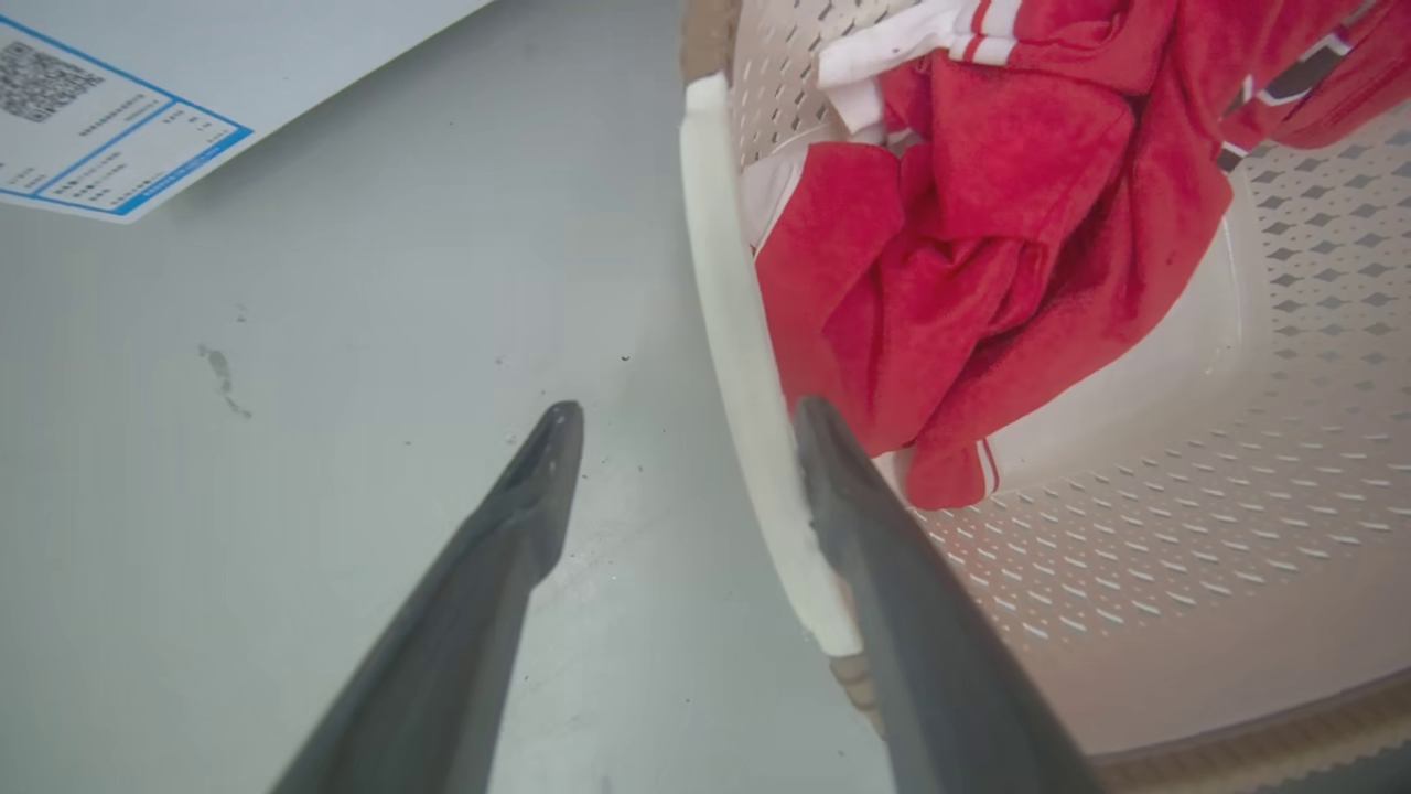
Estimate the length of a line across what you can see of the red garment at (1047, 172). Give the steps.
Physical size ≈ 13.0 cm
Edge pixels: (931, 56), (1173, 299)
Size in the image = √((1173 − 931)² + (299 − 56)²) = 343 px
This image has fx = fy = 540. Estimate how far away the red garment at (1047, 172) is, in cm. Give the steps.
Depth = focal length × physical size ÷ size in the image = 540 × 13.0 ÷ 343 = 20.5 cm
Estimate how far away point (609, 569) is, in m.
0.294
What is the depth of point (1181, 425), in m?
0.259
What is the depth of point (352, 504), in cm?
29.6
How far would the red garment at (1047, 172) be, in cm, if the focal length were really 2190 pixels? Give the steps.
Depth = focal length × physical size ÷ size in the image = 2190 × 13.0 ÷ 343 = 83.0 cm
